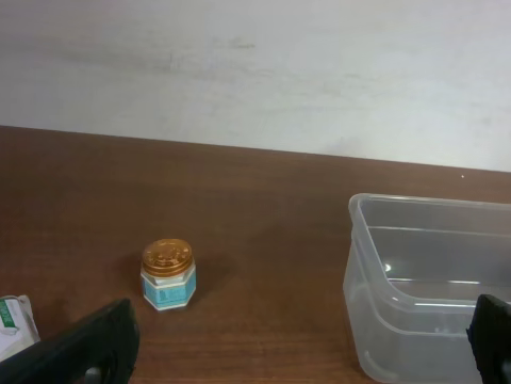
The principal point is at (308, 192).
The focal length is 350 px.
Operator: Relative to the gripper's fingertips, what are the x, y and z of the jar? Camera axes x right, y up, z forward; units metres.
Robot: (-0.110, -0.024, 0.180)
